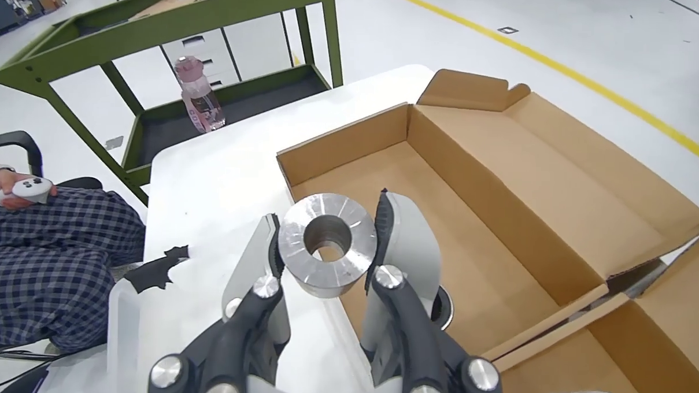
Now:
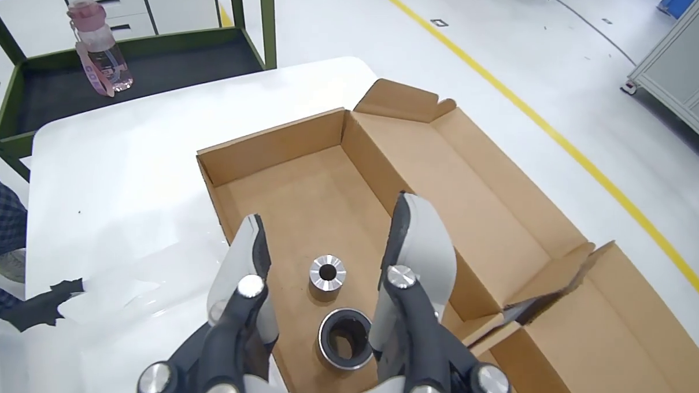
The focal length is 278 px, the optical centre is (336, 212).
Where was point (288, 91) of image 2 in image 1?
[355, 102]
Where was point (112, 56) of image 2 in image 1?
[209, 100]
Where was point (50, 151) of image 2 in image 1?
[165, 172]
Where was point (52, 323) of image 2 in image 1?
[163, 287]
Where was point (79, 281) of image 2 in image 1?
[186, 248]
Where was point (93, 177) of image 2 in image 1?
[197, 186]
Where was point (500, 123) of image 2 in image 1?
[591, 121]
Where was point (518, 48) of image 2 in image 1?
[602, 40]
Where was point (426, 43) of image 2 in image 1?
[494, 51]
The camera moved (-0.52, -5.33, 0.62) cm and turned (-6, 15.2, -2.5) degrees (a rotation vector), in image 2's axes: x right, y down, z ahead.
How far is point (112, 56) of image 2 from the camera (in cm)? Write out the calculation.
Match in image 1: (209, 100)
Lens distortion: too large to triangulate
Depth ≈ 67.1 cm
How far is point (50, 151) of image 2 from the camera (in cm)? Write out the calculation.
Match in image 1: (165, 172)
Lens distortion: too large to triangulate
Depth ≈ 39.3 cm
